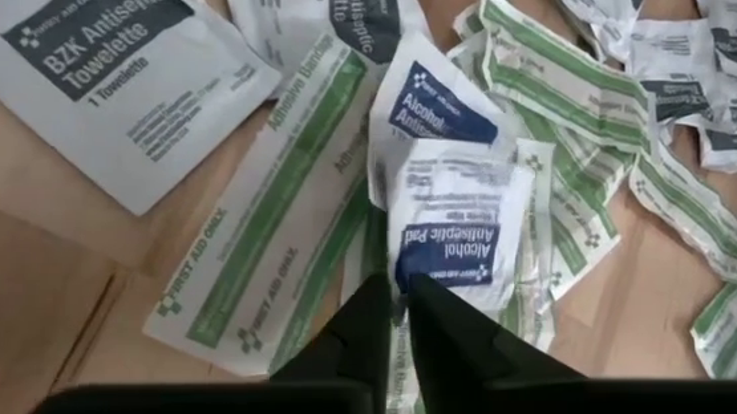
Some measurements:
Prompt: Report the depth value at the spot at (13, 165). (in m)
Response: ~0.086 meters

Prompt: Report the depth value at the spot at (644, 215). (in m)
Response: ~0.165 meters

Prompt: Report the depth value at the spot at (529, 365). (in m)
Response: ~0.061 meters

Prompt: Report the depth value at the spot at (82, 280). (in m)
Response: ~0.088 meters

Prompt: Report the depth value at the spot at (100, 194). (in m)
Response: ~0.092 meters

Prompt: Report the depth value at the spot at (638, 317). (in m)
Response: ~0.156 meters

